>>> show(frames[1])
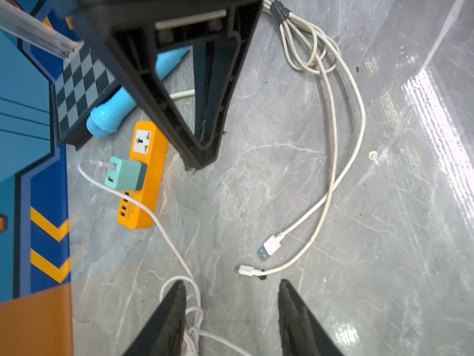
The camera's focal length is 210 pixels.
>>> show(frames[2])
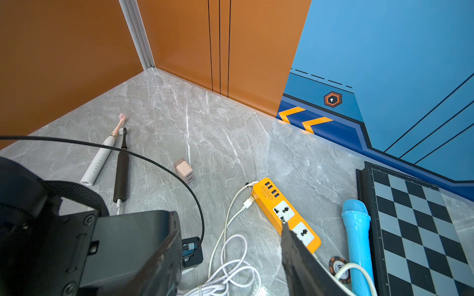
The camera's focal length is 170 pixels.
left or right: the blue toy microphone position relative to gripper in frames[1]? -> left
